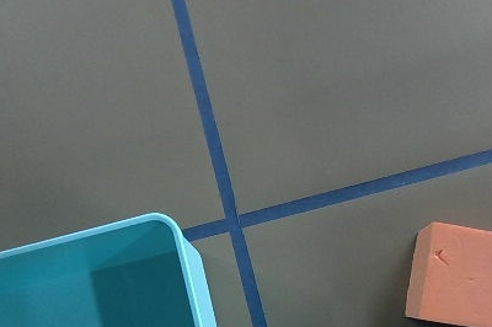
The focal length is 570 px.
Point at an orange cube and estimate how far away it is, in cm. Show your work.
Location: (471, 272)
Endpoints: (462, 324), (477, 230)
Size in pixels = √((477 - 462)² + (324 - 230)²) = 95 px
Physical size ≈ 5.8 cm
Depth = focal length × physical size / size in pixels = 570 × 5.8 / 95 = 34.8 cm
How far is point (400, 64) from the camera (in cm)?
41.7
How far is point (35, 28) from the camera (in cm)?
42.4
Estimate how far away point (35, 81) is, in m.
0.421
